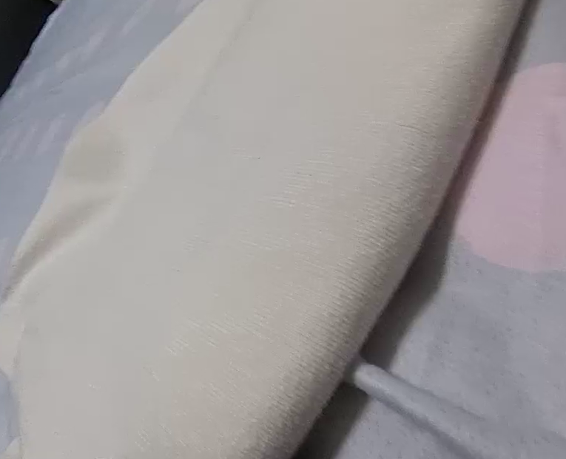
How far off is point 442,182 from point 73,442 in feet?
0.50

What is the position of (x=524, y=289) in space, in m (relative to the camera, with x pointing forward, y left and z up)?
(0.134, -0.063, -0.013)

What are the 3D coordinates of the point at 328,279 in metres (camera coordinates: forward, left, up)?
(0.151, -0.013, -0.013)

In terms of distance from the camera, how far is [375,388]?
0.460 feet

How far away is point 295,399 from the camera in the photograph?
13.9cm

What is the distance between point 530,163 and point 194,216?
0.12 m

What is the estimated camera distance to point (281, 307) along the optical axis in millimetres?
155

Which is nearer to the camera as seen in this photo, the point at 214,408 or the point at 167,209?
the point at 214,408

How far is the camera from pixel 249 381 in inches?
5.69

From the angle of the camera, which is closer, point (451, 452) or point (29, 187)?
point (451, 452)

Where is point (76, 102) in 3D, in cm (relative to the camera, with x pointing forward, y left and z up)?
(60.6, 23.3, 15.6)

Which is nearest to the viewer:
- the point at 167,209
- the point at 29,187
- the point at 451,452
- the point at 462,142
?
the point at 451,452

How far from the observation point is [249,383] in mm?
144

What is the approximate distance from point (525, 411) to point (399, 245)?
0.187 ft

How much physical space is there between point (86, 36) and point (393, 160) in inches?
30.53

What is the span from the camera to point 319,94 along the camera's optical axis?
0.20 meters

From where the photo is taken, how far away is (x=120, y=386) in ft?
0.58

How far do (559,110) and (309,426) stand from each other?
0.12 m

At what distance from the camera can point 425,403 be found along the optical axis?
0.13 meters

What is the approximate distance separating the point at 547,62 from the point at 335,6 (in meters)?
0.10

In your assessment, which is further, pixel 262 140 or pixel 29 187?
pixel 29 187

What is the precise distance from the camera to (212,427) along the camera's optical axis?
0.14 meters

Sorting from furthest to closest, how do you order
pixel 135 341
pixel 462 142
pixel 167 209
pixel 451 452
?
pixel 167 209 > pixel 135 341 > pixel 462 142 > pixel 451 452
